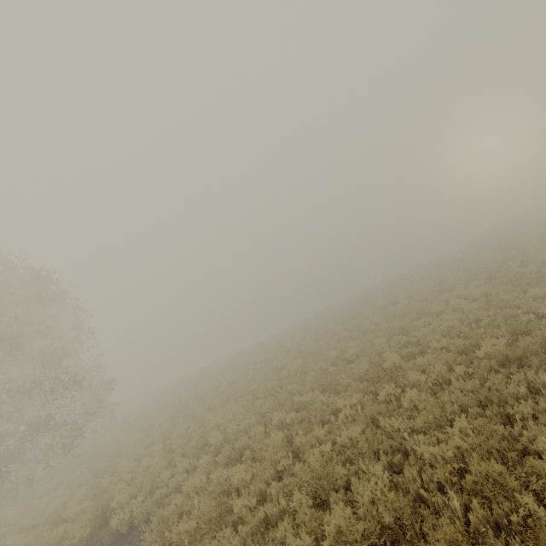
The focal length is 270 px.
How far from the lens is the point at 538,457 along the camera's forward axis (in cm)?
420

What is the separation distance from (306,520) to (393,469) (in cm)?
205

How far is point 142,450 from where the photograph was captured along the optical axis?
13.3m

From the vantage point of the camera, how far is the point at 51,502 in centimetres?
1270

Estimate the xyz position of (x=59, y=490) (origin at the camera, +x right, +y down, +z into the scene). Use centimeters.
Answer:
(-1038, 1059, 1327)

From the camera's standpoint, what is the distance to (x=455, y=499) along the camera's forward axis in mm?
4012

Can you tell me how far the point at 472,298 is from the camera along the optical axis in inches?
551

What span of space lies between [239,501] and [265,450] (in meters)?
2.27

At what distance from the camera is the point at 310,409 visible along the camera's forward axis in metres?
9.12

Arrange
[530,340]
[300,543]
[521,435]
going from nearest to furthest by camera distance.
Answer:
1. [300,543]
2. [521,435]
3. [530,340]

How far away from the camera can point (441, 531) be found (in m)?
3.53

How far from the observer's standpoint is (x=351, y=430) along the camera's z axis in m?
6.27

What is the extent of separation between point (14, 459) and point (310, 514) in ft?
67.4

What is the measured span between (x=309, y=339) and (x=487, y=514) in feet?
69.4

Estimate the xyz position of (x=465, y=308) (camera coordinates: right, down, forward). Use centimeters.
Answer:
(820, 151, 1163)

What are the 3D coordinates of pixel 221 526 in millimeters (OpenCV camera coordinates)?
(-1106, 5440, 5852)

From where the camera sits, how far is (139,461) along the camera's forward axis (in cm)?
1266

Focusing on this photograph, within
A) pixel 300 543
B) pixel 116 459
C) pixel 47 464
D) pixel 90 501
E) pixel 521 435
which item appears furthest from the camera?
pixel 47 464

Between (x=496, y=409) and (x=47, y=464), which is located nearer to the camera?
(x=496, y=409)

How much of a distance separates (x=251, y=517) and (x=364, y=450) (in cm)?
264

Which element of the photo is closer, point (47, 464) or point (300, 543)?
point (300, 543)
